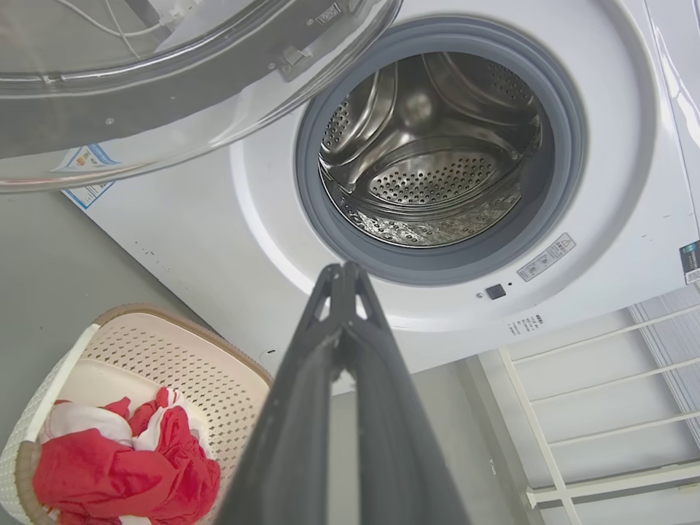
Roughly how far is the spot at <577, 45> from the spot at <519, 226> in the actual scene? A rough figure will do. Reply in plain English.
Measured in 3D, the distance from the spot at <577, 45> to the spot at <519, 226> is 21 centimeters.

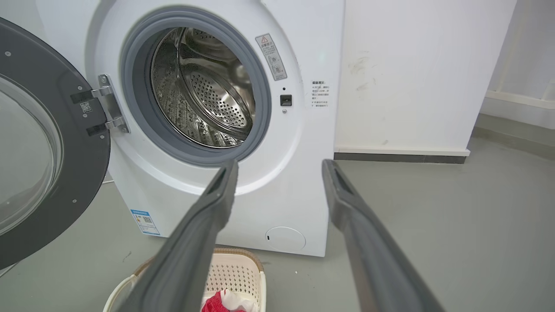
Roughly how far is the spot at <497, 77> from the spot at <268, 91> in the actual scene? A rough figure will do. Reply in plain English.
Measured in 3D, the distance from the spot at <497, 77> to the spot at <268, 91> is 151 centimeters.

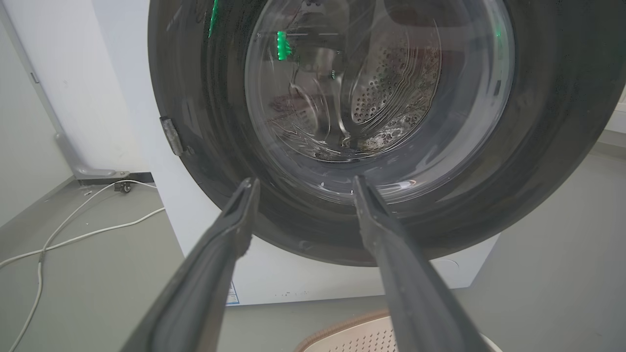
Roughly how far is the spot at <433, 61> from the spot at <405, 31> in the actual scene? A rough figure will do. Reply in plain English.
Measured in 3D, the distance from the spot at <433, 61> to the spot at <405, 31> is 6 centimeters.

